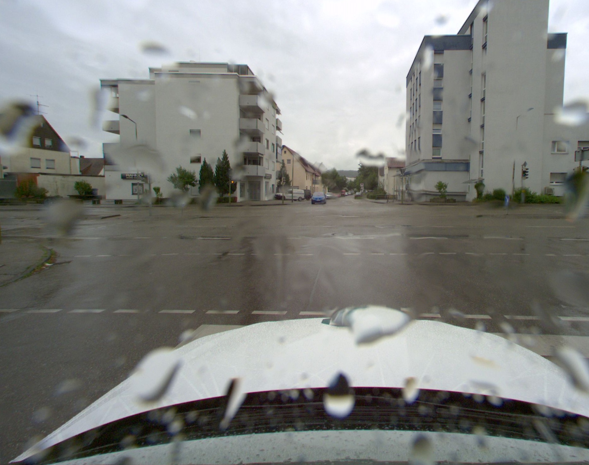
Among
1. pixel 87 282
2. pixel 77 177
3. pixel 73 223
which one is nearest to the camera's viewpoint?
pixel 87 282

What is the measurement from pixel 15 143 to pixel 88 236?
115ft

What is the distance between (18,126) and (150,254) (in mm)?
4429

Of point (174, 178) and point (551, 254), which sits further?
point (174, 178)

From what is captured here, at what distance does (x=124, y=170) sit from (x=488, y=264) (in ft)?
132

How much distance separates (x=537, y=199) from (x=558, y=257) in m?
24.1

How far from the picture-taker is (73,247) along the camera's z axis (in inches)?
500

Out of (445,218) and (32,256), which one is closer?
(32,256)

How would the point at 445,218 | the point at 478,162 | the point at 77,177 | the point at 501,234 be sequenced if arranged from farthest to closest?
the point at 77,177 → the point at 478,162 → the point at 445,218 → the point at 501,234

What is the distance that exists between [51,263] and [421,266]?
10.2m

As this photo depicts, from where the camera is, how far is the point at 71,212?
27.7 metres

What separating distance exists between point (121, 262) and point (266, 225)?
8.21 m

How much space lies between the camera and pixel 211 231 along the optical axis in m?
15.5

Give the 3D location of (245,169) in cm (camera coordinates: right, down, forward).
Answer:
(-551, -748, 3709)

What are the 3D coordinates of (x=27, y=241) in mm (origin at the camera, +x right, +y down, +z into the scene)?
(-10173, 233, 13752)

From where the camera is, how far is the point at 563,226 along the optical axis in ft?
43.6

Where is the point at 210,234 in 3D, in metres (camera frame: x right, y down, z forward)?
(-3.67, 0.03, 14.74)

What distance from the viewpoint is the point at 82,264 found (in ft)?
30.9

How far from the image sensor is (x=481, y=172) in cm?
2976

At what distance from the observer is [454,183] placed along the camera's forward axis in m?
33.9

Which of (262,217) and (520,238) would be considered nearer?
(520,238)

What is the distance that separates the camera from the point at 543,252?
27.0 feet

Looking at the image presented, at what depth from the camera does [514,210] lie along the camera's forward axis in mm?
20449
